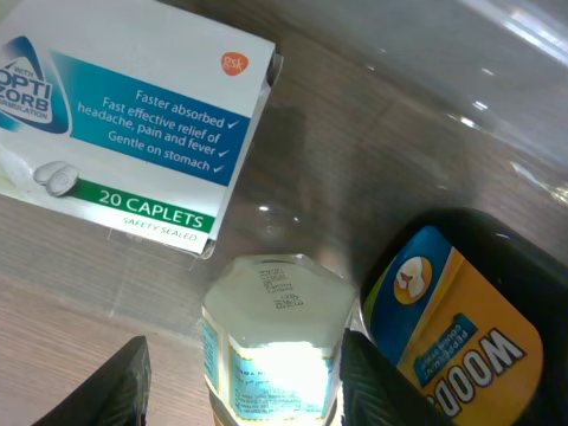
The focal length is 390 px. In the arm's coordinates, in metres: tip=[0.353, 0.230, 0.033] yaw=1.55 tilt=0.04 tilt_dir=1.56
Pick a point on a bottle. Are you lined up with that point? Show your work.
Bottle: pixel (489, 324)
Spot straight below the gripper: (227, 260)
Gap right in the picture ~ 0.054 m
Gap up in the picture ~ 0.017 m (as if seen from straight overhead; perspective puts the point's pixel below the landing spot)
Picture right, in the arm's axes = (cos(yaw), sin(yaw)) = (cos(1.55), sin(1.55)) = (0.021, 1.000)
Picture up, in the arm's axes = (-sin(yaw), cos(yaw)) = (-1.000, 0.021)
Move = gap right * picture right + gap up * picture up = 0.054 * (0.021, 1.000) + 0.017 * (-1.000, 0.021) = (-0.016, 0.054) m
Target = tip + move = (0.353, 0.230) + (-0.016, 0.054) = (0.337, 0.284) m
Distance to move = sqrt((-0.016)**2 + 0.054**2) = 0.056 m
Lined up (within 0.02 m)? 0.056 >= 0.02, so no
